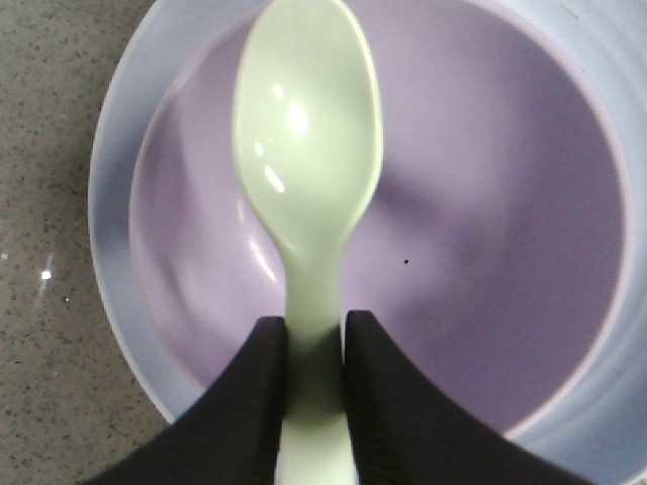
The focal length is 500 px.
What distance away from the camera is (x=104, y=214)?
0.178 metres

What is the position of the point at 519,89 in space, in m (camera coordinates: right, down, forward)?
(0.059, -0.038, 0.144)

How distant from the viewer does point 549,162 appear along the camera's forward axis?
14.5 cm

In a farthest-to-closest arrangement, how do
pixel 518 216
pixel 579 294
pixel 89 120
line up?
pixel 89 120 > pixel 518 216 > pixel 579 294

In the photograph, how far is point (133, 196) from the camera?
0.143m

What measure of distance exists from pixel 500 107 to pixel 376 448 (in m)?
0.115

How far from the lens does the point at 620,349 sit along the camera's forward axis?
0.174 m

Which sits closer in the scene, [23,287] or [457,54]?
[457,54]

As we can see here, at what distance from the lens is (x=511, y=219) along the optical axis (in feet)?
0.536

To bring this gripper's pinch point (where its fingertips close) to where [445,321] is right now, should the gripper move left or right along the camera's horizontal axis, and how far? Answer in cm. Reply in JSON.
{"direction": "right", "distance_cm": 4.5}

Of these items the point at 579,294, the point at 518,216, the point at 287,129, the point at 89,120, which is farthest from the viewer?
the point at 89,120

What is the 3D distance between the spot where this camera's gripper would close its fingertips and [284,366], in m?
0.019

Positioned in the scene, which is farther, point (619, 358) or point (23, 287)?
point (23, 287)

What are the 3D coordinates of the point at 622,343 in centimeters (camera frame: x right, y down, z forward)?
(10.7, 4.2, 17.4)

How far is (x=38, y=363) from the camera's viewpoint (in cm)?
21.6

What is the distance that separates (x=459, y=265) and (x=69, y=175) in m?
0.161

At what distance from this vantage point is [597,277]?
0.131 meters

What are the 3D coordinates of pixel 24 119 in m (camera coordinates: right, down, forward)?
(-0.121, -0.044, 0.211)

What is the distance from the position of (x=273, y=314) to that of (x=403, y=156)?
0.075m

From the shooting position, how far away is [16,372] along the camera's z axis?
21.8 cm

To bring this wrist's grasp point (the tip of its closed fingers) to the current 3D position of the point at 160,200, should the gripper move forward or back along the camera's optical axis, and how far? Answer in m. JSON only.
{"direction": "forward", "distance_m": 0.030}

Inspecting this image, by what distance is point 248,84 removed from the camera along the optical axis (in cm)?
10.2

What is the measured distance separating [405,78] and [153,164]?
0.284 ft

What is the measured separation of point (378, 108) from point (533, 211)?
77 millimetres

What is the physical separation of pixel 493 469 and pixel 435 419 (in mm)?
14

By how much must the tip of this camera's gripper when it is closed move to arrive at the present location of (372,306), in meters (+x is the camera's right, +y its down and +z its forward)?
(0.022, 0.001, 0.067)

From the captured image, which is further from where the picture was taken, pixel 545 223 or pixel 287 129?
pixel 545 223
